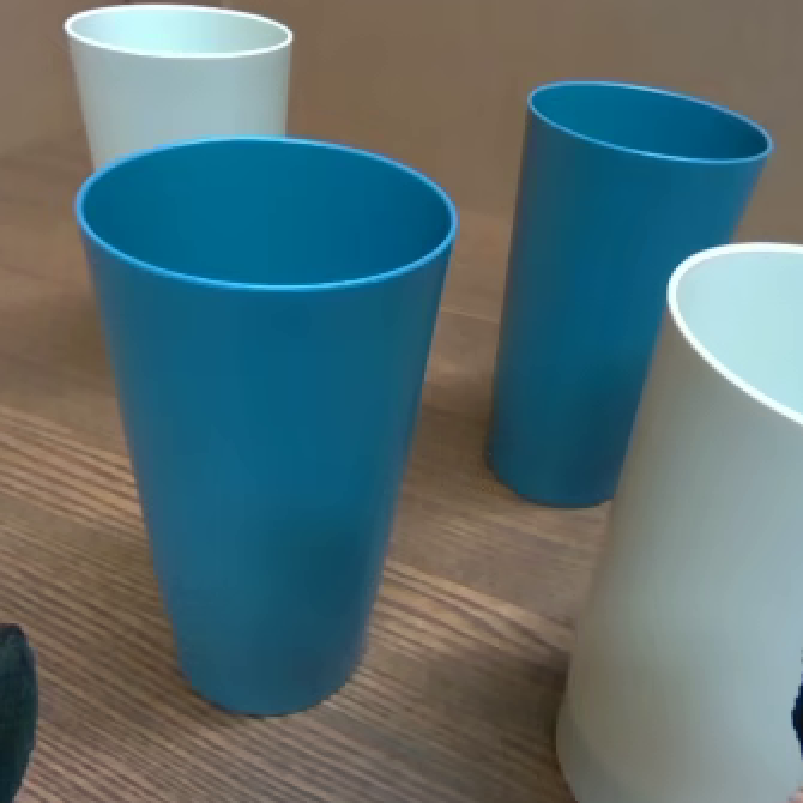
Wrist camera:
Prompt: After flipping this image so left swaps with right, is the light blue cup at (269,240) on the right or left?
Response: Right.

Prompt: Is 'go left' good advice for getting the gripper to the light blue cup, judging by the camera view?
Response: Yes.

